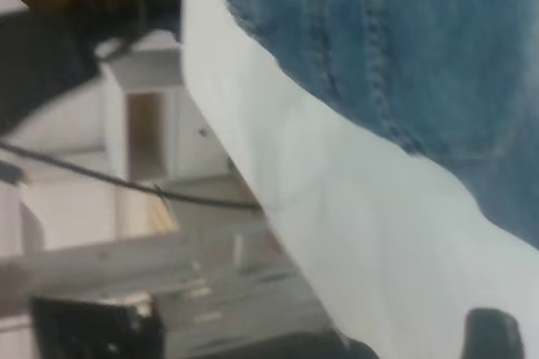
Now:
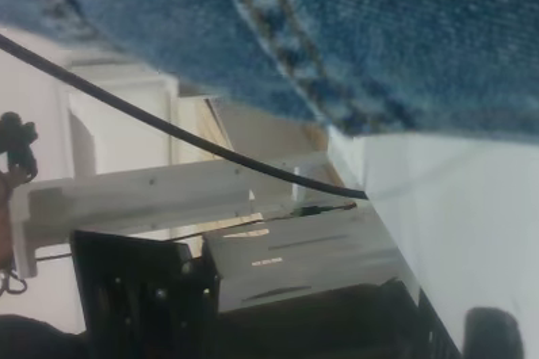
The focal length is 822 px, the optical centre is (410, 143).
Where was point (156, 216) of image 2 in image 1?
[106, 286]
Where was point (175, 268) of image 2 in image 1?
[125, 327]
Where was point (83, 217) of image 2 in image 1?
[39, 288]
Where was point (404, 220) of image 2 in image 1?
[288, 234]
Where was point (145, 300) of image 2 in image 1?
[99, 355]
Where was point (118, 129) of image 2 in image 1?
[67, 214]
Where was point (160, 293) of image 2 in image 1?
[111, 347]
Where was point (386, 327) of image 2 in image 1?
out of view
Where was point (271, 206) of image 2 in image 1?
[213, 272]
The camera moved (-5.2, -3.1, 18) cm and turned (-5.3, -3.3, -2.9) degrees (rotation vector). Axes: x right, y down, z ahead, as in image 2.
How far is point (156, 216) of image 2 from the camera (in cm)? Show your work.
Match in image 1: (106, 286)
Lens distortion: small
With the camera's turn undone = (106, 286) rotated by (5.3, 3.3, 2.9) degrees = (157, 193)
Disparity in y = 193 - 216 = -23 px
Pixels from centre = 193 - 143 = 50 px
Depth = (focal length * move down - pixels from centre * move ahead) / disparity = (822 * (-3.1) - 50 * 18) / (-23) = (-2548.2 - 900) / (-23) = -3448.2 / (-23) = 149.9 cm
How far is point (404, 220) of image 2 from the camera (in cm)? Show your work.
Match in image 1: (288, 234)
Lens distortion: small
With the camera's turn undone = (288, 234) rotated by (5.3, 3.3, 2.9) degrees = (334, 152)
Disparity in x = 334 - 404 = -70 px
Pixels from centre = 334 - 410 = -76 px
Depth = (focal length * move right - pixels from centre * move ahead) / disparity = (822 * (-5.2) - (-76) * 18) / (-70) = (-4274.4 - (-1368)) / (-70) = -2906.4 / (-70) = 41.5 cm
